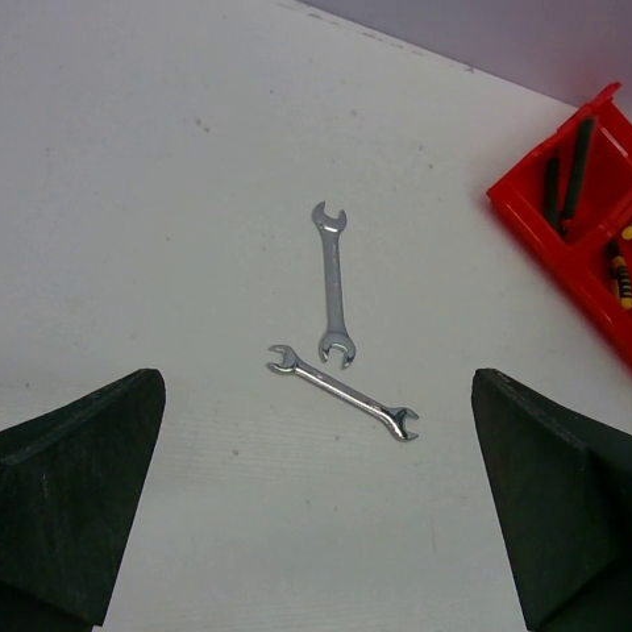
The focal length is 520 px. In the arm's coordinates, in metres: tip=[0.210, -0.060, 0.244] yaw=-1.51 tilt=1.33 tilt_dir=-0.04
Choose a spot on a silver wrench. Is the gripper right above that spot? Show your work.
Silver wrench: pixel (393, 418)
Where the gripper would land: (198, 483)
Offset right in the picture ≈ 0.159 m
Offset up in the picture ≈ 0.062 m
Picture right, in the arm's axes = (cos(yaw), sin(yaw)) = (cos(-1.51), sin(-1.51)) = (0.061, -0.998)
Picture up, in the arm's axes = (-sin(yaw), cos(yaw)) = (0.998, 0.061)
Move = offset right × picture right + offset up × picture up = 0.159 × (0.061, -0.998) + 0.062 × (0.998, 0.061) = (0.072, -0.155) m
Goal = tip + move = (0.210, -0.060) + (0.072, -0.155) = (0.282, -0.215) m
Distance to move = √(0.072² + (-0.155)²) = 0.171 m
Lined up (within 0.02 m)? 0.171 ≥ 0.02, so no
